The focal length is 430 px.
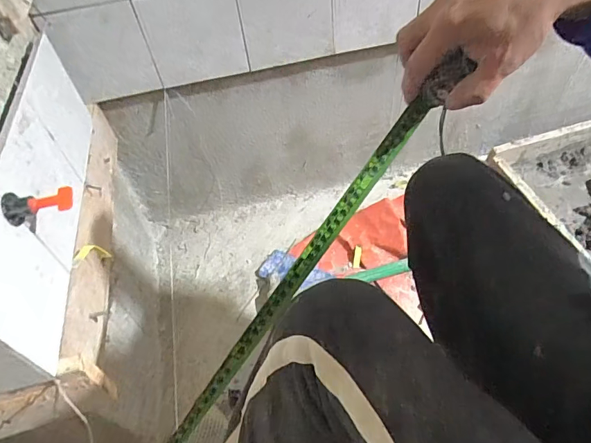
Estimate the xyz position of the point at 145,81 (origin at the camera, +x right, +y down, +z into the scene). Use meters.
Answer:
(-0.254, -0.238, 0.734)

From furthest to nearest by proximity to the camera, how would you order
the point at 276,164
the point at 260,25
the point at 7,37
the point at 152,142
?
1. the point at 276,164
2. the point at 152,142
3. the point at 260,25
4. the point at 7,37

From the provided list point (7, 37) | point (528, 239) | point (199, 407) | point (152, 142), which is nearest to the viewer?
point (199, 407)

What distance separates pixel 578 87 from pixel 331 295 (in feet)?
2.978

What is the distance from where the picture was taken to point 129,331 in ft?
2.373

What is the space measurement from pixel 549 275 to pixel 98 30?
690 millimetres

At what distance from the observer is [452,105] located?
35.7 cm

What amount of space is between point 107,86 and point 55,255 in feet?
1.164

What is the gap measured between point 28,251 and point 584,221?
3.228ft

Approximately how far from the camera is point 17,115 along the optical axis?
481mm

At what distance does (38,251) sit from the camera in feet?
1.504

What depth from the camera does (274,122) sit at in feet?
2.881

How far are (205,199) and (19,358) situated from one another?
64.3 centimetres

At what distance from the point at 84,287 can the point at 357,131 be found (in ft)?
2.043

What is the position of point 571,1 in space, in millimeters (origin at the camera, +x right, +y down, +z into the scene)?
(196, -157, 302)

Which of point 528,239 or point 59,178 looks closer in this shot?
point 528,239

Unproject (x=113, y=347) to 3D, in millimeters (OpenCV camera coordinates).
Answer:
(-266, 185, 645)

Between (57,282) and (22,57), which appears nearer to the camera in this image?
(57,282)

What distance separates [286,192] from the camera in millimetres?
1042

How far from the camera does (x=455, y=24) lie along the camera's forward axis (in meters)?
0.323

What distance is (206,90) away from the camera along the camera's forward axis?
78.3 cm

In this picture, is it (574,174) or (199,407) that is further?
(574,174)

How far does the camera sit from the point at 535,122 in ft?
3.344
